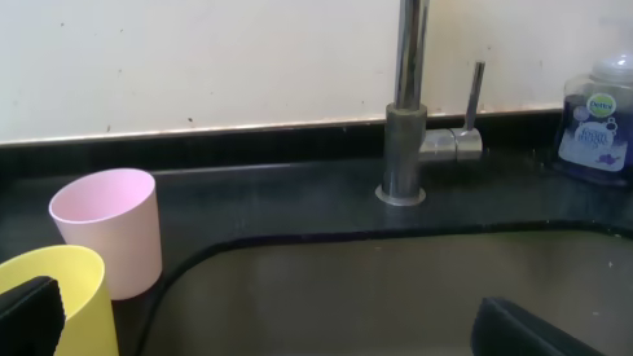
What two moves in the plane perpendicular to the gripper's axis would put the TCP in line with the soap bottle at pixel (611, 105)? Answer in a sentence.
You'd move 32 cm right and 6 cm down.
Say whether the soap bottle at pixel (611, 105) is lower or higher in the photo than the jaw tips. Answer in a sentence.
In the photo, the soap bottle at pixel (611, 105) appears higher than the jaw tips.
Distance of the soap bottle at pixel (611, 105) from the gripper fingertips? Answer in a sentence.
The gap is 44 cm.
